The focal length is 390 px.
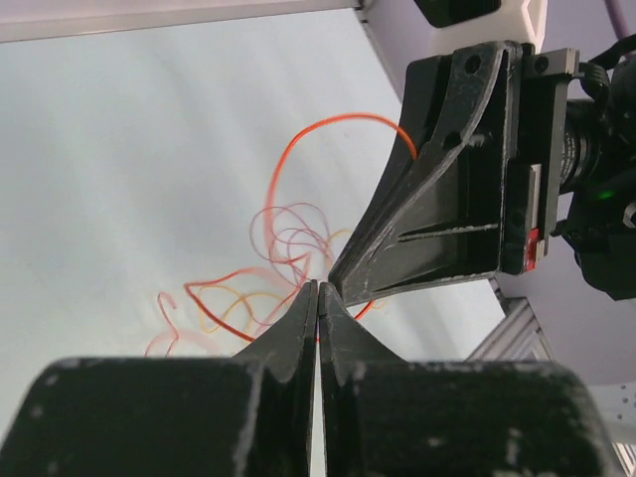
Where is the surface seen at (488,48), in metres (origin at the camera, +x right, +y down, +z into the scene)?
(0.068, -0.079, 0.157)

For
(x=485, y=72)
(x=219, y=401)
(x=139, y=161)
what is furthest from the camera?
(x=139, y=161)

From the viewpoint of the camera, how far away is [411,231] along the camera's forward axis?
0.173m

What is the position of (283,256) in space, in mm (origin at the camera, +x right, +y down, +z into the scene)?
(-55, 22, 570)

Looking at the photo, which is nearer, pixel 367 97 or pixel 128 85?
pixel 128 85

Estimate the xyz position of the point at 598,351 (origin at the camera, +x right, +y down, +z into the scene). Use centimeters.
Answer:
(56.6, 22.4, 78.4)

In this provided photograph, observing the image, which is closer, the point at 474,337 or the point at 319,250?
the point at 319,250

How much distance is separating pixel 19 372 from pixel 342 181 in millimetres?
492

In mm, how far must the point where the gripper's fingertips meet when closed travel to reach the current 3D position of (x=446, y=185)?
78

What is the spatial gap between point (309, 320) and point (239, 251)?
0.449 m

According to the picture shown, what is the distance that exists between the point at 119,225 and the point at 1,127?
0.522 feet

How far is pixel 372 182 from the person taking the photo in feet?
2.267

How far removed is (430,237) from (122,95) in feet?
1.589

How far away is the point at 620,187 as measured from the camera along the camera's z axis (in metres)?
0.226

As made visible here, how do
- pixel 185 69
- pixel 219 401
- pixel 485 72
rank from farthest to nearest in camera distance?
1. pixel 185 69
2. pixel 485 72
3. pixel 219 401

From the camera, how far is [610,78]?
0.209m

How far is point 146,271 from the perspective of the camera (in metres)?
0.470

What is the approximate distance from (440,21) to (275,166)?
1.383 ft

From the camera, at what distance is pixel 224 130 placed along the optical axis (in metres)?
0.565

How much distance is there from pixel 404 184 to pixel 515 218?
0.174 ft

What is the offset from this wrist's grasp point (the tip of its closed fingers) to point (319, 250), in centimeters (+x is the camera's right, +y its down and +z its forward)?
(-0.1, -0.3, 45.4)

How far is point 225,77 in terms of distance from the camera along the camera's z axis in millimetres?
585

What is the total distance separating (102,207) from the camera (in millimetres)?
460

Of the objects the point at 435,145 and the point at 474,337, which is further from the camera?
the point at 474,337

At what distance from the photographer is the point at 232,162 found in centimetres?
56.0

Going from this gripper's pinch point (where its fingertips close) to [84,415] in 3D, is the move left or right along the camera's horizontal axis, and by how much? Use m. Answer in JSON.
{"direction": "left", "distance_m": 0.018}

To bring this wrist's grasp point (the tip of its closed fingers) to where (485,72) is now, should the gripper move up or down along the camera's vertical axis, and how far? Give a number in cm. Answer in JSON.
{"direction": "up", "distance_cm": 8.7}
